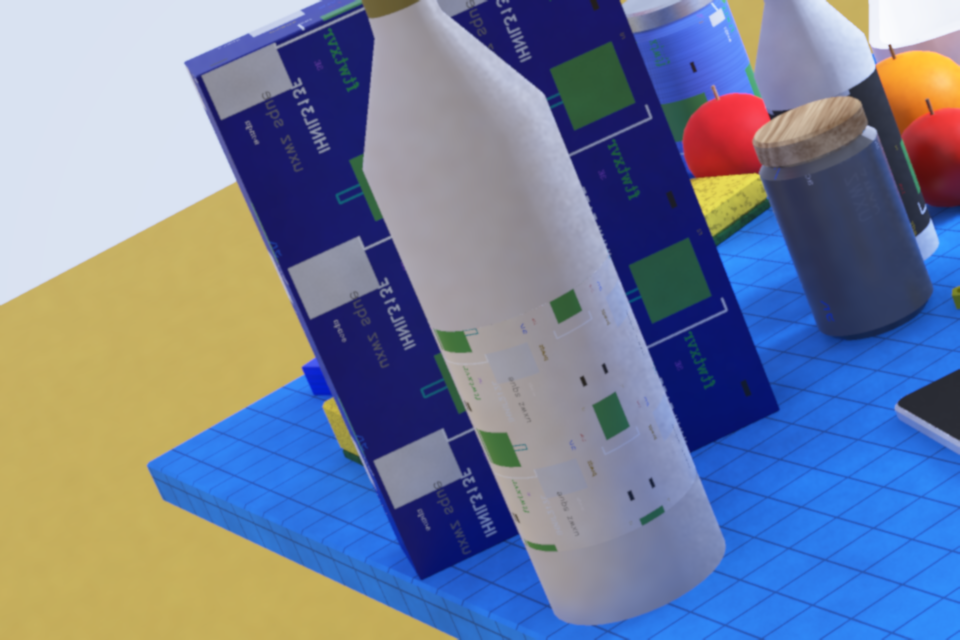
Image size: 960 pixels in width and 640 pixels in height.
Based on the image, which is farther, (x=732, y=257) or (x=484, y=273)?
(x=732, y=257)

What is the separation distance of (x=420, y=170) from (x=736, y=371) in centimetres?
28.0

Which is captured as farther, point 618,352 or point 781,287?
point 781,287

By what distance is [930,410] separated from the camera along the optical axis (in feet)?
4.043

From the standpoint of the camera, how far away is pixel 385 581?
135.0 cm

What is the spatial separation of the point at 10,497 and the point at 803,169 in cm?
332.6

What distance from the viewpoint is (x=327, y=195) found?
1251 mm

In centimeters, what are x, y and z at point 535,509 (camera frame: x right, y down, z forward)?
(2.5, 8.6, 116.4)

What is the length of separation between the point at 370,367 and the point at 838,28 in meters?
0.345

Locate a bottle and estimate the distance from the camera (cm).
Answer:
[532, 321], 112.4 cm

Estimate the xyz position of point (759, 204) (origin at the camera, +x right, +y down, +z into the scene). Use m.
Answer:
(0.180, -0.075, 1.646)

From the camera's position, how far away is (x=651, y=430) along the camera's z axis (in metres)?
1.157

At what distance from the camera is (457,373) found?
1.156m

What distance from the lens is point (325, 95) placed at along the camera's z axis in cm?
123.9

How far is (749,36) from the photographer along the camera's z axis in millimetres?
5472

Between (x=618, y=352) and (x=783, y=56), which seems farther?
(x=783, y=56)

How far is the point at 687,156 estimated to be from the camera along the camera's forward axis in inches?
66.70

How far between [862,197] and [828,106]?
5.7cm
